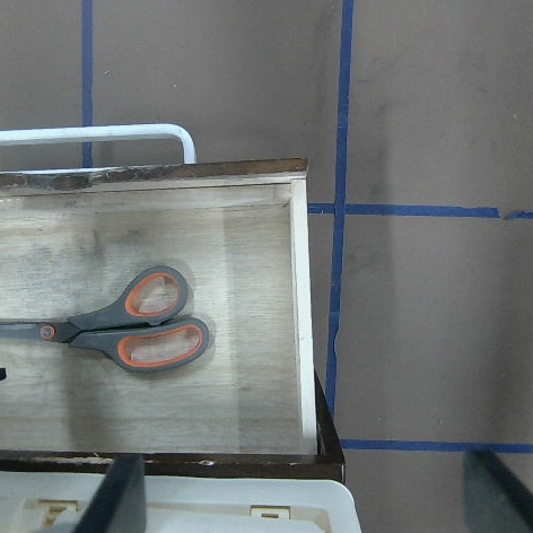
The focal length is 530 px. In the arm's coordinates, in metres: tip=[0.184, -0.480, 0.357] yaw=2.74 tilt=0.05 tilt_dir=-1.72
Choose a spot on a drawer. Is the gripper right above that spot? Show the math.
Drawer: at (298, 316)
Going straight down, the gripper lands at: (281, 326)
Error right in the image ≈ 0.010 m
Error up in the image ≈ 0.014 m
Image right, in the arm's axes = (cos(yaw), sin(yaw)) = (cos(2.74), sin(2.74)) = (-0.920, 0.391)
Image up, in the arm's axes = (-sin(yaw), cos(yaw)) = (-0.391, -0.920)
Move = error right · image right + error up · image up = 0.010 · (-0.920, 0.391) + 0.014 · (-0.391, -0.920) = (-0.015, -0.009) m
New position = tip + move = (0.184, -0.480) + (-0.015, -0.009) = (0.169, -0.489) m
Distance to move = √((-0.015)² + (-0.009)²) = 0.017 m
Lined up (within 0.02 m)? 0.017 < 0.02, so yes
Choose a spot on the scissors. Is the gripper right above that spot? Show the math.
Scissors: at (113, 334)
Going straight down, the gripper lands at: (281, 326)
Error right in the image ≈ -0.126 m
Error up in the image ≈ -0.002 m
Image right, in the arm's axes = (cos(yaw), sin(yaw)) = (cos(2.74), sin(2.74)) = (-0.920, 0.391)
Image up, in the arm's axes = (-sin(yaw), cos(yaw)) = (-0.391, -0.920)
Move = error right · image right + error up · image up = -0.126 · (-0.920, 0.391) + (-0.002) · (-0.391, -0.920) = (0.117, -0.047) m
New position = tip + move = (0.184, -0.480) + (0.117, -0.047) = (0.301, -0.527) m
Distance to move = √(0.117² + (-0.047)²) = 0.126 m
Lined up (within 0.02 m)? 0.126 ≥ 0.02, so no
